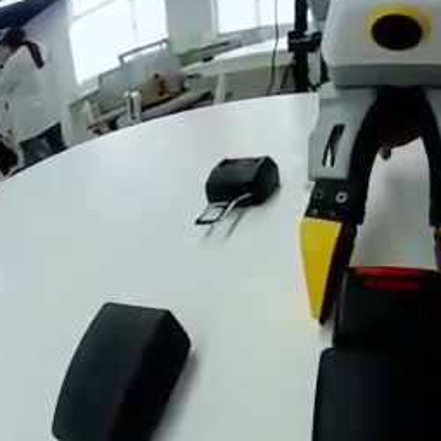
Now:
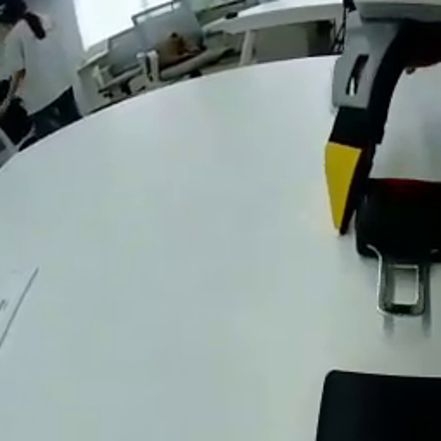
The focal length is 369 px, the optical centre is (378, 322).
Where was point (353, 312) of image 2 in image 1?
[159, 285]
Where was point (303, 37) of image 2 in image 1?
[274, 75]
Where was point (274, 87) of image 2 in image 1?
[194, 130]
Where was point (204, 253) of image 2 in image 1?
[94, 254]
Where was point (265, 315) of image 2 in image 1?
[111, 290]
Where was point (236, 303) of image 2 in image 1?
[98, 283]
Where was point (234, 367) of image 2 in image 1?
[83, 320]
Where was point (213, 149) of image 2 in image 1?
[128, 183]
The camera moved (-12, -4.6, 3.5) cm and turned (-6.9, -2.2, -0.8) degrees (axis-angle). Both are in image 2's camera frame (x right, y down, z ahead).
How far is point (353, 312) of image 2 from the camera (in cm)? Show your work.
In image 1: (159, 285)
Lens distortion: too large to triangulate
Estimated depth ~ 17.2 cm
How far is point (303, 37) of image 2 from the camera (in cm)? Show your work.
In image 1: (274, 75)
Lens distortion: too large to triangulate
Estimated depth ~ 222.5 cm
